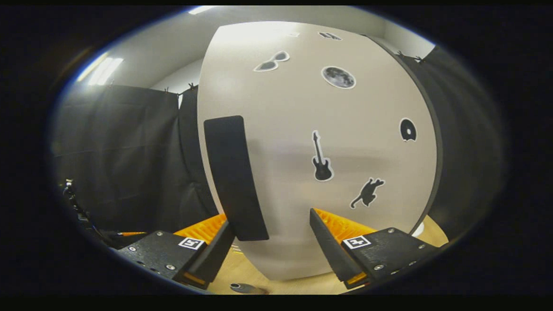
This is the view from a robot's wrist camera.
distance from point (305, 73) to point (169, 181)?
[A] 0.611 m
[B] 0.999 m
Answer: [B]
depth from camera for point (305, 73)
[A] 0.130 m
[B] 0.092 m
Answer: [A]
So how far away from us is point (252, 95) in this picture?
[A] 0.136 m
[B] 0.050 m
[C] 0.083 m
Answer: [A]
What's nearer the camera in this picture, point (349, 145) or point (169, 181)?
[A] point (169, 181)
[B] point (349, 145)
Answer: [B]
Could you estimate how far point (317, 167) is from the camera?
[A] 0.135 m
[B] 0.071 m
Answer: [A]
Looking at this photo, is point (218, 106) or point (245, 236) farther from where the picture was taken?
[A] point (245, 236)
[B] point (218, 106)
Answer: [B]
